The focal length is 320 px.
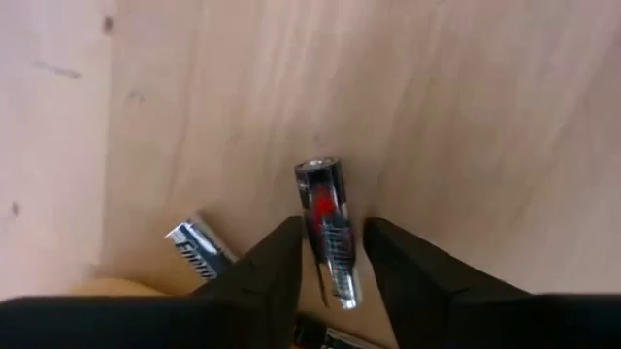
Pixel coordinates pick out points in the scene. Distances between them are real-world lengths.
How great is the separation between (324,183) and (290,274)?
0.029 meters

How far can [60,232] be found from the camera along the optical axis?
121 mm

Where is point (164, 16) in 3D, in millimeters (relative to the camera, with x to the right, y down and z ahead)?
(-44, -48, 93)

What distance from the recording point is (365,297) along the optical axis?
0.111m

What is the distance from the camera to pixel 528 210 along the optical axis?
3.73 inches

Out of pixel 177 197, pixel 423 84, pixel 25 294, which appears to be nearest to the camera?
pixel 423 84

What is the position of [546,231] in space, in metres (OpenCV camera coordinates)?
(0.072, 0.017, 0.096)

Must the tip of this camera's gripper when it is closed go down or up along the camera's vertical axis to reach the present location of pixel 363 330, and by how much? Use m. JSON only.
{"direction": "down", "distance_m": 0.037}

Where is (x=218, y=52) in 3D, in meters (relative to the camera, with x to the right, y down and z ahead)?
(-0.028, -0.037, 0.093)

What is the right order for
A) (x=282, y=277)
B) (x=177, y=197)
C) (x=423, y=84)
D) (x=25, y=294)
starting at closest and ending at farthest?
(x=282, y=277), (x=423, y=84), (x=177, y=197), (x=25, y=294)

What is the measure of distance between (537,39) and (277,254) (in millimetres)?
87

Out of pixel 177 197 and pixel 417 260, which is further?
pixel 177 197

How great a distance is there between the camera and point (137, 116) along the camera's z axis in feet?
0.337

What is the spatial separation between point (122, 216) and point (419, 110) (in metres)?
0.109

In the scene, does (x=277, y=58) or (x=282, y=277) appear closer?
(x=282, y=277)

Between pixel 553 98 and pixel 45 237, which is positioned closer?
pixel 553 98

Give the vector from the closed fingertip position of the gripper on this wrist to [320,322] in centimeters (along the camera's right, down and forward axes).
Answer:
(-0.7, 3.5, 0.7)

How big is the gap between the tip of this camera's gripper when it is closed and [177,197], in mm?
59

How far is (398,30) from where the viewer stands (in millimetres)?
85

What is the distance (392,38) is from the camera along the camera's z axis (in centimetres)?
8.6

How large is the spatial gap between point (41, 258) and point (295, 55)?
13.0cm

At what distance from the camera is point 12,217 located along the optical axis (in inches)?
4.80

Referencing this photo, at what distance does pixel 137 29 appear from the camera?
0.095 metres

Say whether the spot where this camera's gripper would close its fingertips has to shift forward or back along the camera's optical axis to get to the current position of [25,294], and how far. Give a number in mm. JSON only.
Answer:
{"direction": "forward", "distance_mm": 24}

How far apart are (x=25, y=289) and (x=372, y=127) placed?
0.518ft

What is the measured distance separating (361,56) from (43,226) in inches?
5.29

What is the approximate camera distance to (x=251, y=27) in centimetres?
9.0
